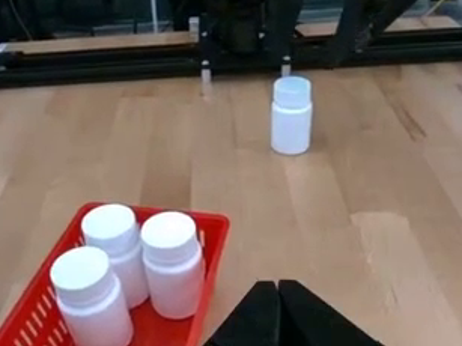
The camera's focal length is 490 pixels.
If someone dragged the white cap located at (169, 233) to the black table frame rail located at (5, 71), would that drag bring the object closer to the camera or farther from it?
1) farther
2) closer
1
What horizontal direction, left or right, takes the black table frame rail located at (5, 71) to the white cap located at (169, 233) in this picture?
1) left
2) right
2
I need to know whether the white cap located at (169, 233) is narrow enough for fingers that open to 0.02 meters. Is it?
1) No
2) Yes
1
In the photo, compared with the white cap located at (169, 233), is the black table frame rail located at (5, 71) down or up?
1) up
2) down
1
